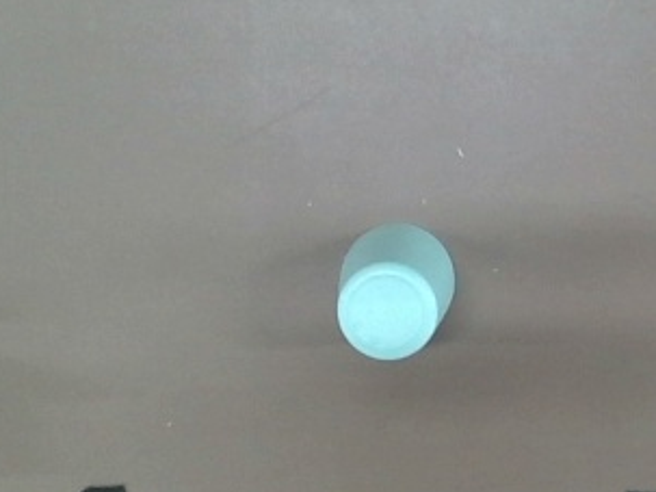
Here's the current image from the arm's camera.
[request] how far away is the point at (63, 141) from the green cup at pixel (397, 295)
Reply in plain English.
[reply] It comes to 25.2 centimeters.
[request] Say whether the green cup at pixel (397, 295) is located less than 26 centimeters from the camera that shot this. Return a boolean.
[reply] false
[request] Estimate the distance between the camera and the point at (135, 486). Reply in plain English.
[reply] Roughly 60.6 centimeters from the viewpoint.
[request] Compute the norm of the vector from the point at (518, 410) to the point at (135, 486). Reply in plain English.
[reply] My estimate is 26.9 centimeters.
[request] If you stretched a string from the point at (440, 304) straight to the point at (185, 48), how long would it be? Reply in plain English.
[reply] Around 23.1 centimeters.
[request] what is distance of the point at (208, 282) to the camera
Reply in plain English.
[reply] 57.2 centimeters, roughly.
[request] Check whether the distance from the camera to the point at (185, 48) exceeds 30 centimeters. Return a boolean.
[reply] true
[request] Does the point at (440, 304) lie farther from the camera than the point at (193, 419)? Return a boolean.
[reply] false
